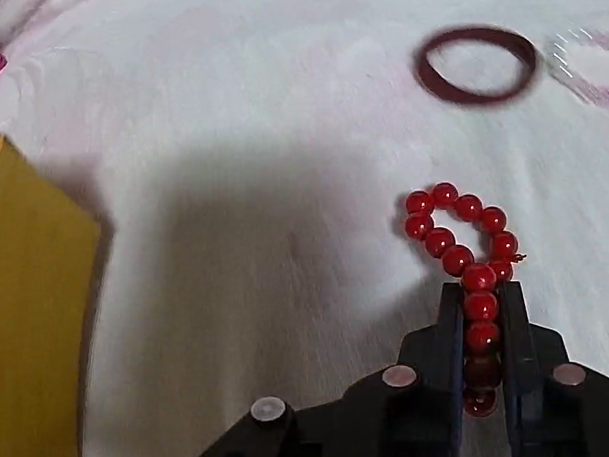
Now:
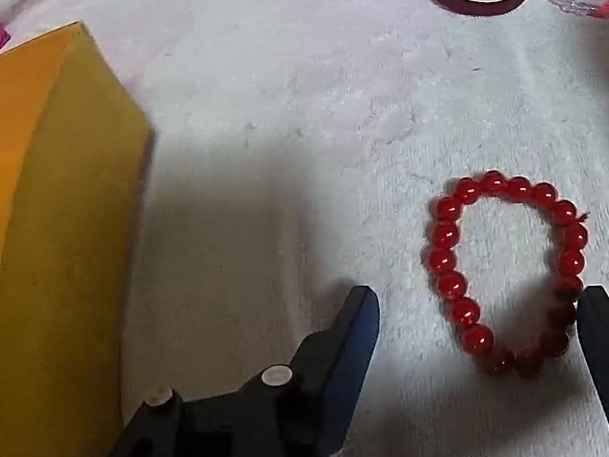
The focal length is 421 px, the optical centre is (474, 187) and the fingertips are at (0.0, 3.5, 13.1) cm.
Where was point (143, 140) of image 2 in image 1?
[96, 238]
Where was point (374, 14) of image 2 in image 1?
[352, 103]
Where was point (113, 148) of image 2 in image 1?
[57, 263]
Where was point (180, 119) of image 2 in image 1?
[137, 213]
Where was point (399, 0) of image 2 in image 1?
[384, 84]
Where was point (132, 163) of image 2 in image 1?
[80, 271]
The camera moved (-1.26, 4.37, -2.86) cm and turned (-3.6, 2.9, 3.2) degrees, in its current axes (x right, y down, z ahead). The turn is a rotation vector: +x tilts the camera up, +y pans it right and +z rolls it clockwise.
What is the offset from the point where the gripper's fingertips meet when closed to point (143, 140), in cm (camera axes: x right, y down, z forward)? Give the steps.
Same point in image 1: (96, 238)
Lens distortion: too large to triangulate
Depth by eye ≈ 13.5 cm
Right of the camera ≈ -13.8 cm
Down from the camera ≈ -1.9 cm
From the fingertips = (right, down, depth) - fingertips = (-13.8, -1.9, 13.5) - (0.0, 3.5, 13.1) = (-13.8, -5.4, 0.4) cm
Between the fingers? no
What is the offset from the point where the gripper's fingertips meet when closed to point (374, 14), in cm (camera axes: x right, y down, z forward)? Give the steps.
Same point in image 1: (352, 103)
Lens distortion: too large to triangulate
Depth by eye ≈ 19.5 cm
Right of the camera ≈ -5.0 cm
Down from the camera ≈ -8.7 cm
From the fingertips = (right, down, depth) - fingertips = (-5.0, -8.7, 19.5) - (0.0, 3.5, 13.1) = (-5.0, -12.2, 6.4) cm
Between the fingers? no
